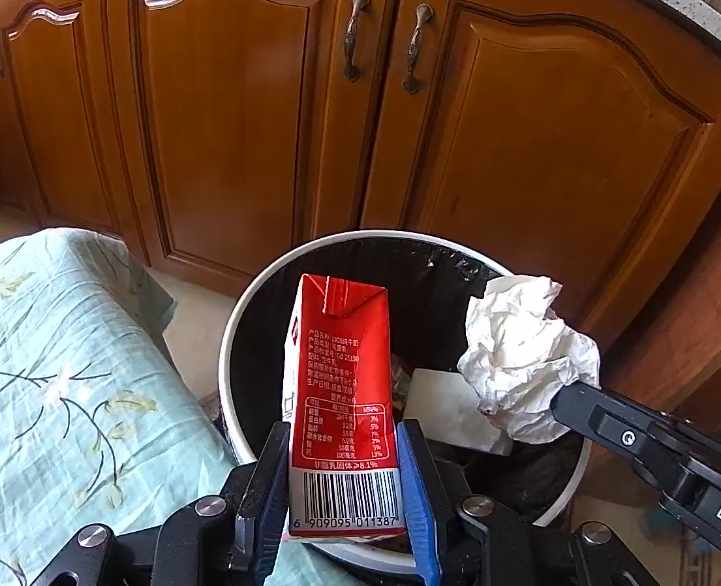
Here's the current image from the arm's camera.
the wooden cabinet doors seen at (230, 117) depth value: 0.522 m
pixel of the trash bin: (257, 306)
